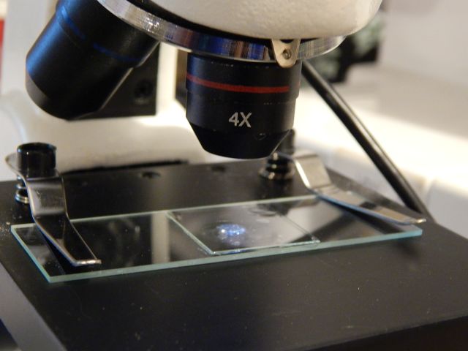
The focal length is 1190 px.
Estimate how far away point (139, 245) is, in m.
0.25
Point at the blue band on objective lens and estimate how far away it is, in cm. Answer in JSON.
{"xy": [93, 43], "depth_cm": 24.8}
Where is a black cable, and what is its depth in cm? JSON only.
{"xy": [365, 140], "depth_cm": 30.1}
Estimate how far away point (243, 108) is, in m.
0.23
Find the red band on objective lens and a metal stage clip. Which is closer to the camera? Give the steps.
Red band on objective lens: at (238, 87), depth ≈ 22.7 cm
Metal stage clip: at (340, 195), depth ≈ 29.2 cm
Depths: 22.7 < 29.2
Answer: red band on objective lens
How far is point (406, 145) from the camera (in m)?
0.38
